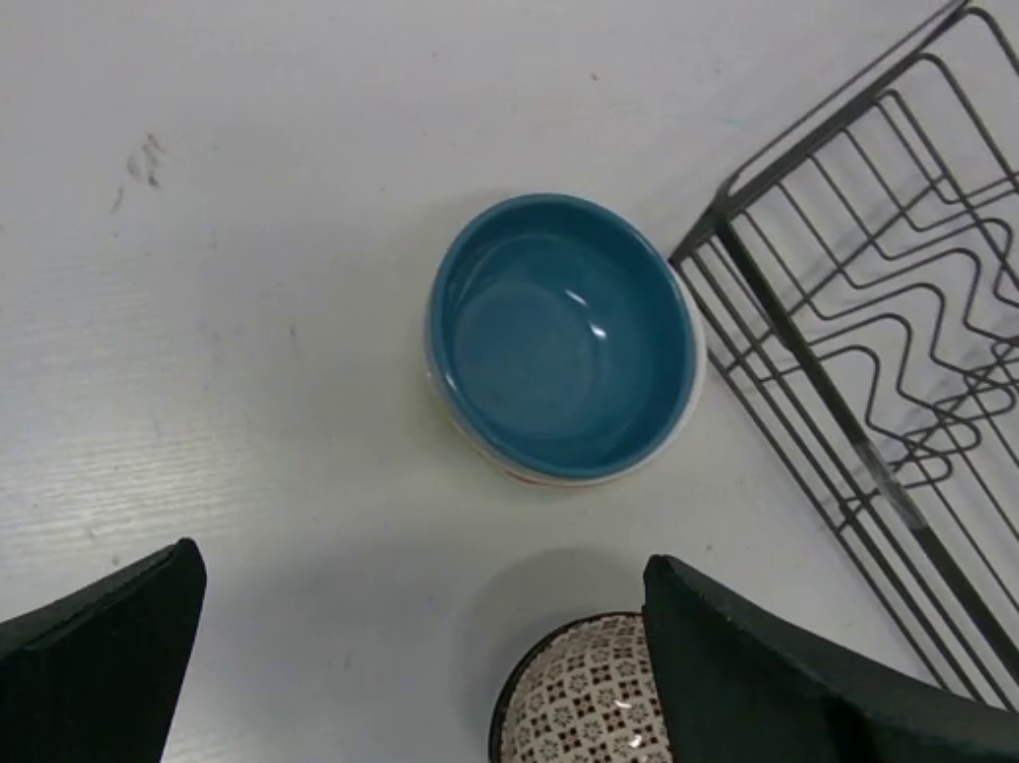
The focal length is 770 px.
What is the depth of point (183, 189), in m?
0.365
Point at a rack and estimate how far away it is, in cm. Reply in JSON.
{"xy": [884, 266], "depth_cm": 46.7}
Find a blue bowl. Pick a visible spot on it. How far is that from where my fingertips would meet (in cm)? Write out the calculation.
Where the fingertips would meet: at (420, 568), depth: about 14.9 cm
Blue bowl: at (565, 339), depth: about 34.6 cm
Forward = object depth - fingertip depth = 34.6 - 14.9 = 19.7 cm
Right of the fingertips: about 5.7 cm
Down from the fingertips: about -8.0 cm
Straight-line distance = sqrt(forward^2 + right^2 + down^2) = sqrt(19.7^2 + 5.7^2 + (-8.0)^2) = 22.0 cm
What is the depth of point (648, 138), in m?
0.433
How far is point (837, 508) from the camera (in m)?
0.448
